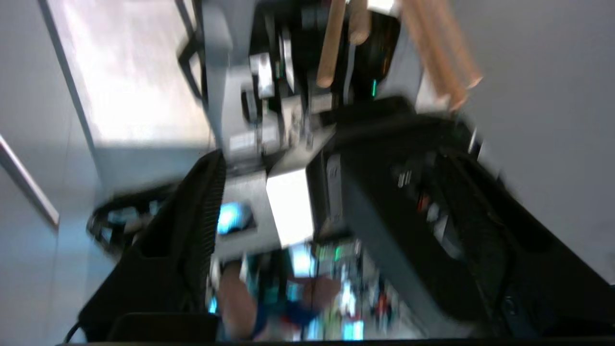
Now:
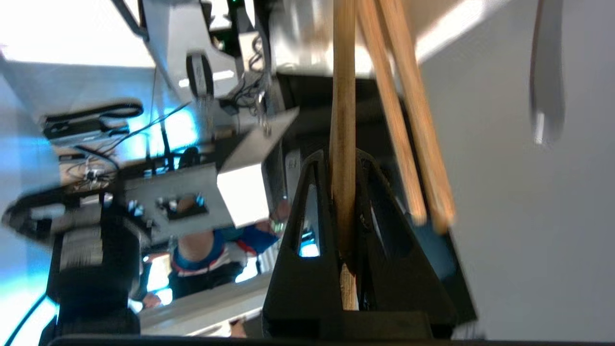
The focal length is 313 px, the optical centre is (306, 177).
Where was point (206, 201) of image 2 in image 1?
[256, 213]
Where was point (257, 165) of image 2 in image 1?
[302, 171]
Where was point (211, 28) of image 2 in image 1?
[258, 94]
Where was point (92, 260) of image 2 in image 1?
hidden
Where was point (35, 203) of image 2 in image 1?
[110, 208]
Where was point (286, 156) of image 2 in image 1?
[324, 162]
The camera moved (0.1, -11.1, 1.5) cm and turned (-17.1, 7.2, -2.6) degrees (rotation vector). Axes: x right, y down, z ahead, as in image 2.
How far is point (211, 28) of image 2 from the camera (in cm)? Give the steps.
Match in image 1: (258, 94)
Lens distortion: small
Corrected for the turn = (258, 94) rotated by (17.1, -7.2, 2.6) degrees = (213, -26)
Shift in y = -26 - 28 = -54 px
Pixels from centre = -26 - 177 = -203 px
Depth = (focal length * move down - pixels from centre * move ahead) / shift = (313 * (-11.1) - (-203) * 1.5) / (-54) = (-3474.3 - (-304.5)) / (-54) = -3169.8 / (-54) = 58.7 cm
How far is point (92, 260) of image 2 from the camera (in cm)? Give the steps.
Match in image 1: hidden, so can't triangulate
Depth by eye ≈ 32.4 cm
